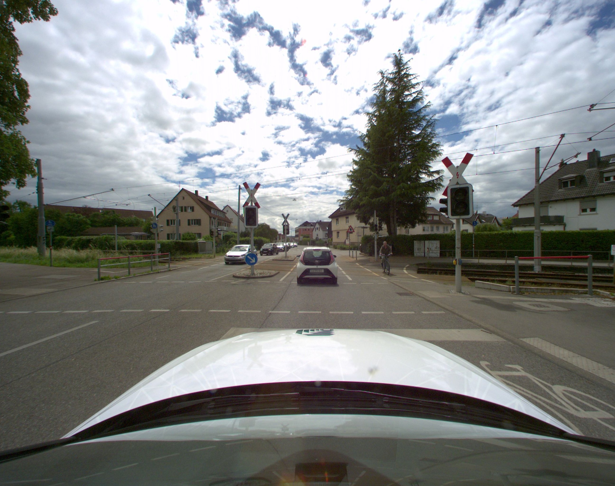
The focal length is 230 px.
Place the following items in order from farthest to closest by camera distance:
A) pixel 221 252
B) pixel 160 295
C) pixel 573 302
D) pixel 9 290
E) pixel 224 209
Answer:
pixel 224 209
pixel 221 252
pixel 9 290
pixel 160 295
pixel 573 302

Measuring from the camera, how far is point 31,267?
14.7m

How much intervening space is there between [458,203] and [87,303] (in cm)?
1080

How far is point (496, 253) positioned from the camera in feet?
58.7

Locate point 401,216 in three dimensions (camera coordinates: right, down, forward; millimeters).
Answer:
(9408, -2643, 24213)

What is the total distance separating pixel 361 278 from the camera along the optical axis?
10286 millimetres

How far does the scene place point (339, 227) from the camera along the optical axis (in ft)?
161

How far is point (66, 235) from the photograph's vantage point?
43.9 metres

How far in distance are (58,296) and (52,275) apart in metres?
6.12

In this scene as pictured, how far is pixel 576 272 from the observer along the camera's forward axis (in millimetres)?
13013

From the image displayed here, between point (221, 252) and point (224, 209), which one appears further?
point (224, 209)

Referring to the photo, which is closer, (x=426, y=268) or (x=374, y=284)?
(x=374, y=284)

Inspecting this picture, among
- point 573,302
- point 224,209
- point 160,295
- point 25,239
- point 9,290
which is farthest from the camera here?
point 224,209

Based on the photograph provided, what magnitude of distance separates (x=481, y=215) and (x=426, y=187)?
61.7m

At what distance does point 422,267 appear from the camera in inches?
605

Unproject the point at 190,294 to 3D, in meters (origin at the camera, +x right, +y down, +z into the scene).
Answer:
(-3.78, 1.61, 7.15)

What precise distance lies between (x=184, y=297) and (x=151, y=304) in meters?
0.84

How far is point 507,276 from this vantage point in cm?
1192

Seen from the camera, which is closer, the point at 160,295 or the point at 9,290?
the point at 160,295

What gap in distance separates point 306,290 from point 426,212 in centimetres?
1680

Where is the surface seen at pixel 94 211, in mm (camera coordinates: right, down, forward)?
(-60211, -8170, 63825)

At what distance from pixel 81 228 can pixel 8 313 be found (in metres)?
55.3

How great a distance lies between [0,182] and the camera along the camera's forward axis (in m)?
9.09
